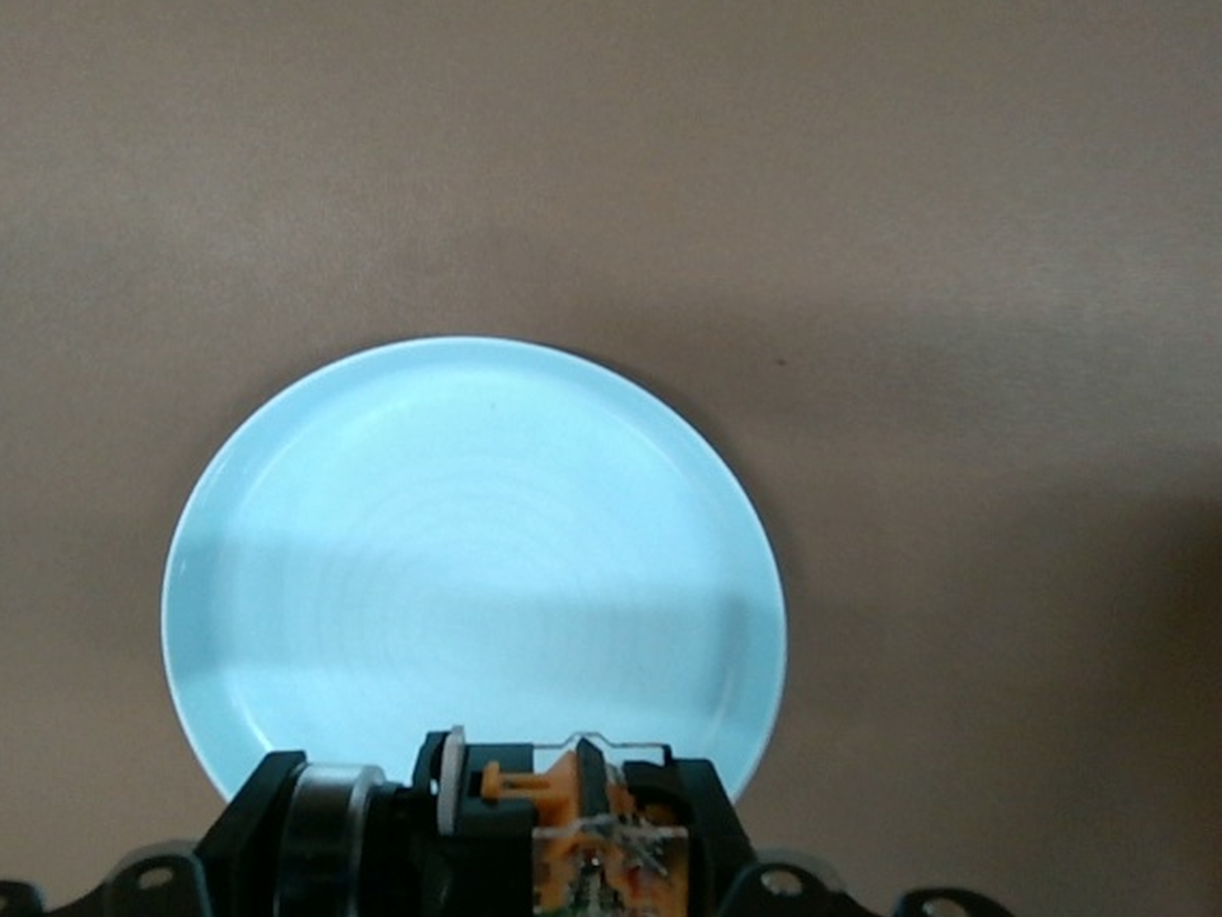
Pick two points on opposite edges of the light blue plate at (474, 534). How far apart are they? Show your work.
Physical size ≈ 17.9 cm
Edges: (169, 565), (775, 567)
Size in pixels = √((775 − 169)² + (567 − 565)²) = 606 px
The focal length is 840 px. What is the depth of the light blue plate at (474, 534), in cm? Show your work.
Depth = focal length × physical size / size in pixels = 840 × 17.9 / 606 = 24.8 cm
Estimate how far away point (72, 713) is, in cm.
27.9
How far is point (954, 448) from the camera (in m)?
0.248
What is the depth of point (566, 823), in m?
0.127
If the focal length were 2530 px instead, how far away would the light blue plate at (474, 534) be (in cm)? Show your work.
Depth = focal length × physical size / size in pixels = 2530 × 17.9 / 606 = 74.7 cm
